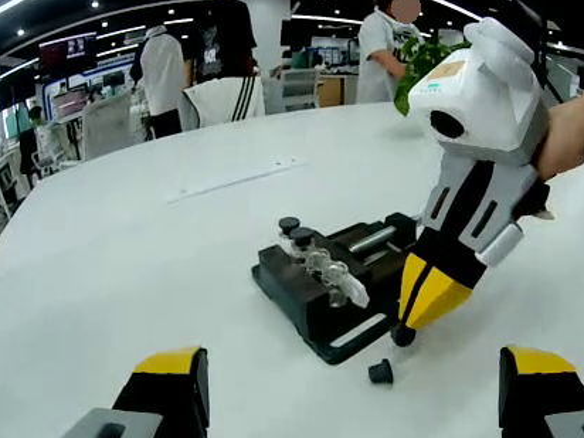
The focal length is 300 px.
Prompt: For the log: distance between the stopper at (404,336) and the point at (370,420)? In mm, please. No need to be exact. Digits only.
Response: 65

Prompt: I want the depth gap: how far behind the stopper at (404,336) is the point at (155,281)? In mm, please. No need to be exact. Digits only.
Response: 117

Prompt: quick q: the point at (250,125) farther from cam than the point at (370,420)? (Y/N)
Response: Y

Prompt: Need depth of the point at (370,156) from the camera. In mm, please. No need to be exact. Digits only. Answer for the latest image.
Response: 630

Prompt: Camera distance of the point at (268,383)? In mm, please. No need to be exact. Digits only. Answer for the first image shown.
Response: 193

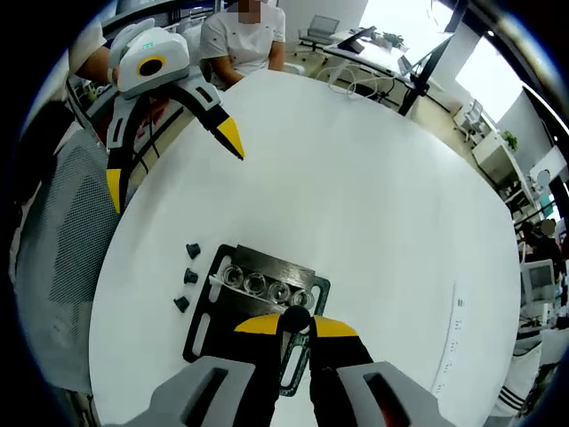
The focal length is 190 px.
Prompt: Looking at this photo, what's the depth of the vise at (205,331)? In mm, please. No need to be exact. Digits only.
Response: 169

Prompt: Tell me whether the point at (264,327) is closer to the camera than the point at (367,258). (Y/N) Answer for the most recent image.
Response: Y

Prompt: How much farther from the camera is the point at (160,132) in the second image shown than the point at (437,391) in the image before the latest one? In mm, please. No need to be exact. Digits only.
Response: 963

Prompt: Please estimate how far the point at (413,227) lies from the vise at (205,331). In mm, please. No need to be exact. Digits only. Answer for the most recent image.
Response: 332

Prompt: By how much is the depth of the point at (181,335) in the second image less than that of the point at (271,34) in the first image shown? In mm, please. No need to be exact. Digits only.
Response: 4029

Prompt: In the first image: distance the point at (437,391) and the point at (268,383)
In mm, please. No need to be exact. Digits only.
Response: 120

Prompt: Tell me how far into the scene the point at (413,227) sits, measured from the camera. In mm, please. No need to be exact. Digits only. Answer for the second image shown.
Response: 266

